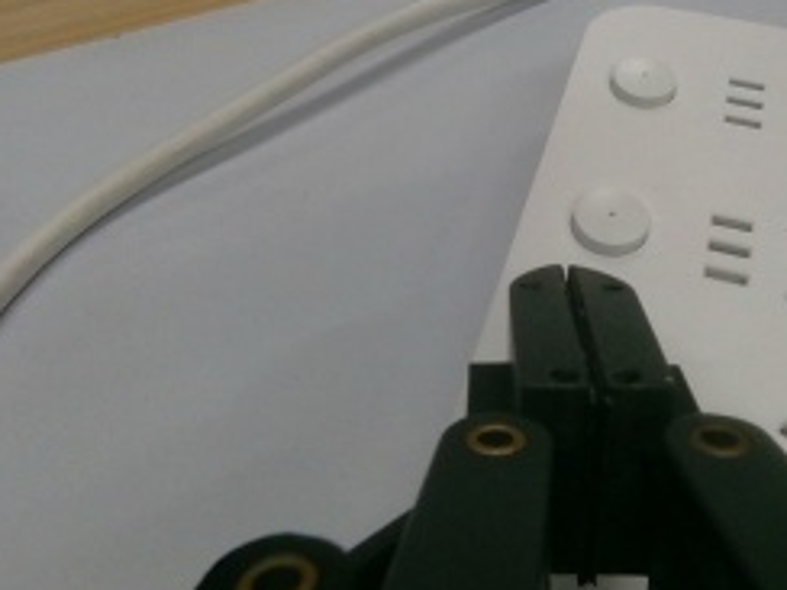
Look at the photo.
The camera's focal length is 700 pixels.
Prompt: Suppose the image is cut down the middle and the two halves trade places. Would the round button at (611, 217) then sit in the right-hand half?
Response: no

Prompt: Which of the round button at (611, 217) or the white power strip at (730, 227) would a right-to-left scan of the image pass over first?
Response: the white power strip

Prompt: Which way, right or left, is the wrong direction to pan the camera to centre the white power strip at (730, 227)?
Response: left

